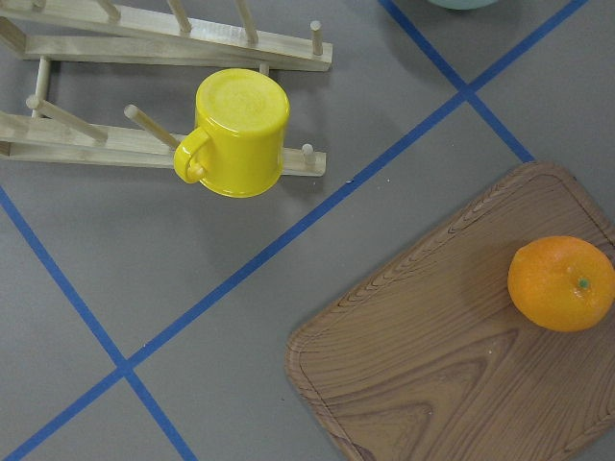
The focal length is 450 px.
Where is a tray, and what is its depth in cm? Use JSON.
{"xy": [424, 367], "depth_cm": 37.6}
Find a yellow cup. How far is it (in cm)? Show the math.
Pixel: (232, 153)
Opposite edges: (217, 192), (259, 73)
Size in pixels = √((259 − 217)² + (192 − 73)²) = 126 px
Physical size ≈ 9.4 cm
Distance = focal length × physical size / size in pixels = 450 × 9.4 / 126 = 33.6 cm
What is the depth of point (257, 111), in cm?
30.9
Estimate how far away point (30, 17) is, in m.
0.351
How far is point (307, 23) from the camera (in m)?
0.423
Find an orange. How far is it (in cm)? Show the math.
Pixel: (560, 276)
Opposite edges: (561, 236), (561, 330)
Size in pixels = 330 − 236 = 94 px
Physical size ≈ 7.0 cm
Distance = focal length × physical size / size in pixels = 450 × 7.0 / 94 = 33.5 cm
